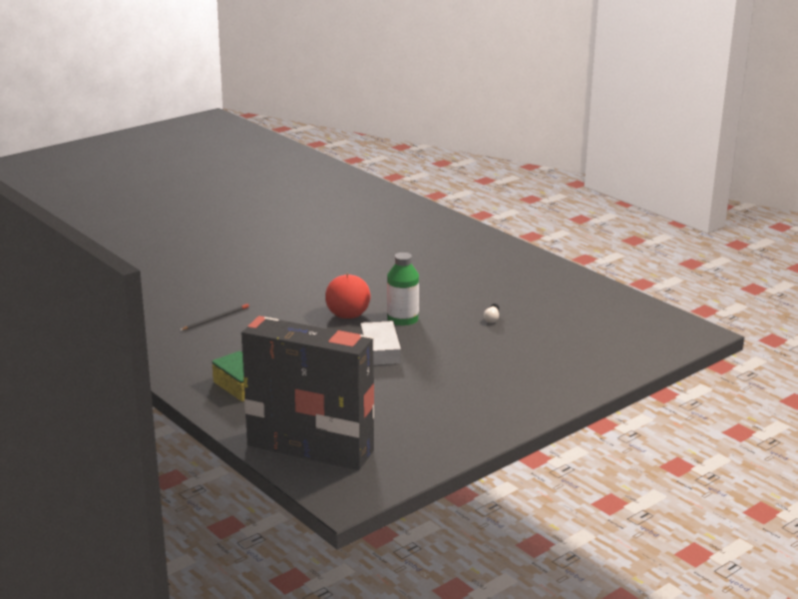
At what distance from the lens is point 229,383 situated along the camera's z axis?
6.837ft

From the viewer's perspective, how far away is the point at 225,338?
7.439 feet

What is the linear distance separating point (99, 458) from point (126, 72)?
73.41 inches

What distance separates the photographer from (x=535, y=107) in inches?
186.29

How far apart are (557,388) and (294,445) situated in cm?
46.6

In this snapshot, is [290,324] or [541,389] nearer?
[290,324]

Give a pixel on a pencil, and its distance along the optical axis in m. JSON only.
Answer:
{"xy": [215, 316], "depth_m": 2.332}

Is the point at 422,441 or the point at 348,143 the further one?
the point at 348,143

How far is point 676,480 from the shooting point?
294.2 cm

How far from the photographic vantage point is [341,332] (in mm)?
1870

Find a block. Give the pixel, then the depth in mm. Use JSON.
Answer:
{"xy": [383, 341], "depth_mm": 2201}

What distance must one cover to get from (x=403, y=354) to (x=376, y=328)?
7.0cm

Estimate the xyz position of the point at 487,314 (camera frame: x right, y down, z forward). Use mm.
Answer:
(159, 28, 2315)

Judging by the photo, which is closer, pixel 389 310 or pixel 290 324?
pixel 290 324

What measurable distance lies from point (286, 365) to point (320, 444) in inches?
5.24

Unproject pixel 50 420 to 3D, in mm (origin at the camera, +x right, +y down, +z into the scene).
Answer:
(-455, 158, 1676)

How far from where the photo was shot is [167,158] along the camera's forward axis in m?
3.10

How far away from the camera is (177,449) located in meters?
3.04

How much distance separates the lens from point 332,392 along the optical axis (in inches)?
73.04
